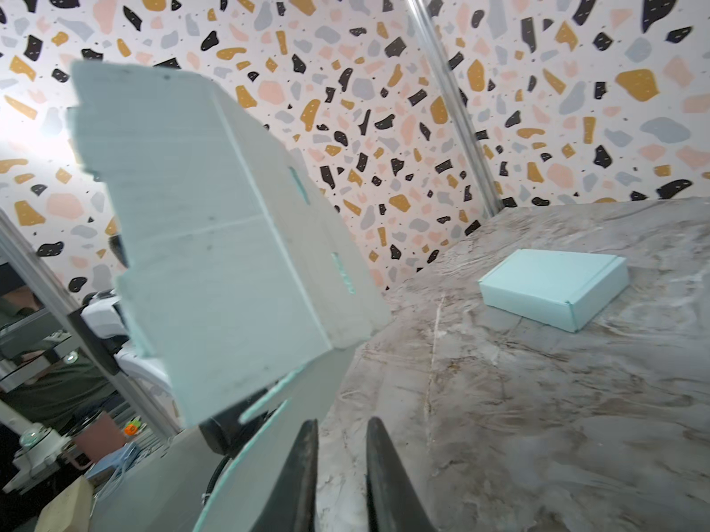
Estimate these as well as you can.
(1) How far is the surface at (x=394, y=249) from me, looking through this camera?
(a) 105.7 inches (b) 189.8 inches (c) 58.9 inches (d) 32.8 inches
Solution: (d) 32.8 inches
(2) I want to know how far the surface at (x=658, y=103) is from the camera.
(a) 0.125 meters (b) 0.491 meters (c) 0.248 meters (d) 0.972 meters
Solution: (b) 0.491 meters
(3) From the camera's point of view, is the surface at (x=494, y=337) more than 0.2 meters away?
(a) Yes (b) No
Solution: (a) Yes
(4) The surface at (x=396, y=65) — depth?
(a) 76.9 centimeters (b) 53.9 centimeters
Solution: (a) 76.9 centimeters
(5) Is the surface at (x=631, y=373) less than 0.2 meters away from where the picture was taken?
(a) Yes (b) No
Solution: (b) No
